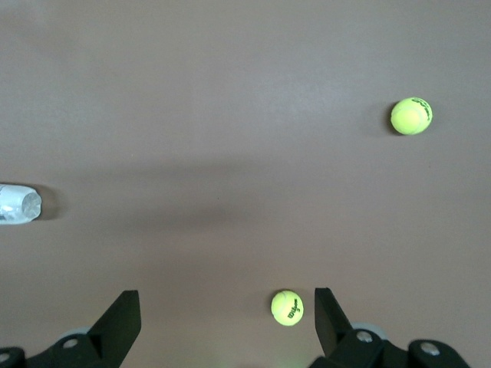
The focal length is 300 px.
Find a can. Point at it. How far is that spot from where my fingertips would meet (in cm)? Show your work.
Where the fingertips would meet: at (227, 293), depth ≈ 16.4 cm
Can: at (17, 205), depth ≈ 56.8 cm
Forward = object depth - fingertip depth = 56.8 - 16.4 = 40.4 cm
Right of the fingertips ≈ -43.4 cm
Down from the fingertips ≈ -2.1 cm
Distance = √(forward² + right² + down²) = √(40.4² + (-43.4)² + (-2.1)²) = 59.3 cm
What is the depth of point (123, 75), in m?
0.57
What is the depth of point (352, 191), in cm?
60.6
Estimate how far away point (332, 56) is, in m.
0.55
